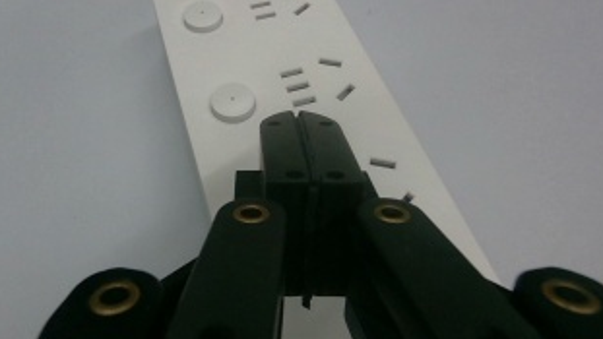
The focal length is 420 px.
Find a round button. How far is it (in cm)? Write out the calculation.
Pixel: (233, 97)
Opposite edges: (210, 103), (254, 103)
Size in pixels = 254 - 210 = 44 px
True size: about 1.5 cm
Depth = focal length * true size / size in pixels = 420 * 1.5 / 44 = 14.3 cm
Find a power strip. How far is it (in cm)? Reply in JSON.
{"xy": [264, 47], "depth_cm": 15.1}
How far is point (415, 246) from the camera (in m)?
0.068
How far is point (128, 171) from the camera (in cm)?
16.0
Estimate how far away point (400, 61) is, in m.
0.188
